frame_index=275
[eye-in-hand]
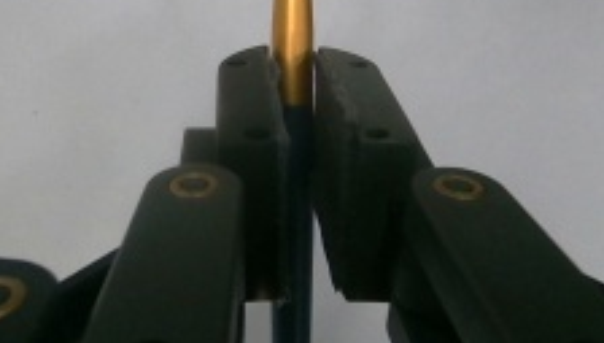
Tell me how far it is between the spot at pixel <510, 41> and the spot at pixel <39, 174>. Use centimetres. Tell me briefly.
About 13.8 centimeters.

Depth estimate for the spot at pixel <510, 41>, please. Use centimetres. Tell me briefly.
Estimated at 17.6 centimeters.

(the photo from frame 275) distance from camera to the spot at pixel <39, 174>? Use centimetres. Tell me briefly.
14.6 centimeters.

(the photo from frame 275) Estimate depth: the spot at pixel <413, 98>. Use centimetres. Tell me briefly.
The depth is 16.7 centimeters.

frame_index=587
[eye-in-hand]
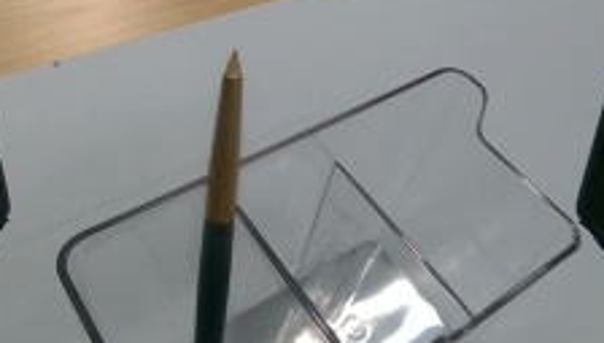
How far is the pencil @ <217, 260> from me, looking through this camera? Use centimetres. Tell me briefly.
It's 14.1 centimeters away.

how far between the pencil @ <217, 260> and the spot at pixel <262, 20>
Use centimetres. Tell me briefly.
Approximately 22.9 centimeters.

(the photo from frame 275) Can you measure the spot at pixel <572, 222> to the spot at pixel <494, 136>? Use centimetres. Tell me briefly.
It's about 3.2 centimeters.

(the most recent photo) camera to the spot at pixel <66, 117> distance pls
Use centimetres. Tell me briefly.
I'd estimate 27.2 centimeters.

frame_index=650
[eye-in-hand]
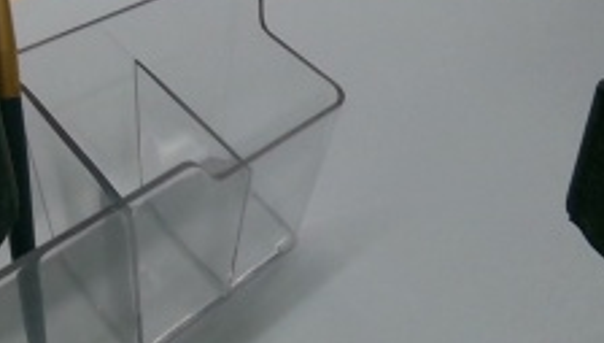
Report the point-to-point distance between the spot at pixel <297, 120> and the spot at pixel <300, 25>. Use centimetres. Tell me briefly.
It's about 15.8 centimeters.

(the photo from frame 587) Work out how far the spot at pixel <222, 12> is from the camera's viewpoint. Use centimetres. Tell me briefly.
The depth is 37.3 centimeters.

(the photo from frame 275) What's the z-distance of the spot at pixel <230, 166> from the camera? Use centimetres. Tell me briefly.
That's 8.2 centimeters.

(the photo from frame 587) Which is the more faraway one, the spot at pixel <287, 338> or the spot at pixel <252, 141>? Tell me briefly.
I'd go with the spot at pixel <252, 141>.

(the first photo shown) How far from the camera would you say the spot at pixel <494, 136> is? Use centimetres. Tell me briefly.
Depth: 16.9 centimeters.

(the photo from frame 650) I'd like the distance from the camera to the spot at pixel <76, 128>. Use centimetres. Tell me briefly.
About 19.3 centimeters.

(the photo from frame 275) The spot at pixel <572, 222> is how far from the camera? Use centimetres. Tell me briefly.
16.9 centimeters, roughly.

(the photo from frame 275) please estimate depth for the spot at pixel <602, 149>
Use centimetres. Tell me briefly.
17.5 centimeters from the camera.

